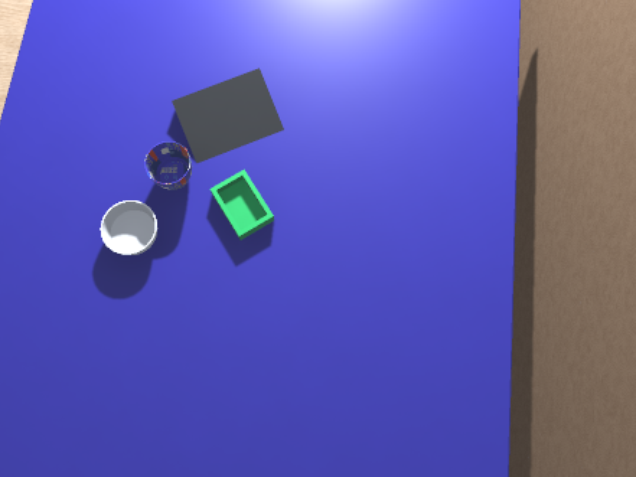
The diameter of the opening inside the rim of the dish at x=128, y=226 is 6.9 cm.
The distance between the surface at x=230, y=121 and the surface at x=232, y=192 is 10.2 cm.
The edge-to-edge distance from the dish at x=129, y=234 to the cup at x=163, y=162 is 3.0 cm.
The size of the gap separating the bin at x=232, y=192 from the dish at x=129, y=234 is 8.0 cm.
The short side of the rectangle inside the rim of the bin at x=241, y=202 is 4.1 cm.
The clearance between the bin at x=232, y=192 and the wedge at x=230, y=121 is 4.1 cm.
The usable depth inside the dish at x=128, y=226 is 2.4 cm.
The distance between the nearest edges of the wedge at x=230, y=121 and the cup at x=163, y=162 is 1.4 cm.
